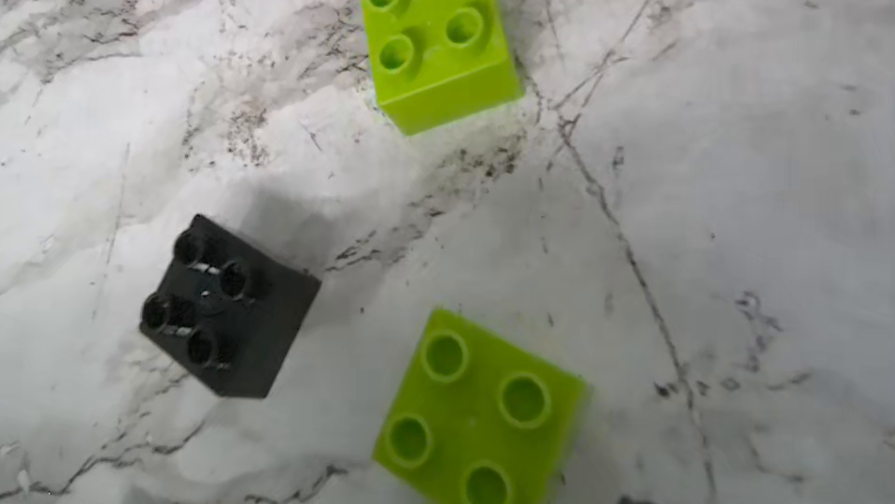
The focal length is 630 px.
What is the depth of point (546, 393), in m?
0.11
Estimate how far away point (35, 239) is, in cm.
21.1
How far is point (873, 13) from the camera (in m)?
0.13
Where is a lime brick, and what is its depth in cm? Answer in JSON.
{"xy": [483, 420], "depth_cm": 11.6}
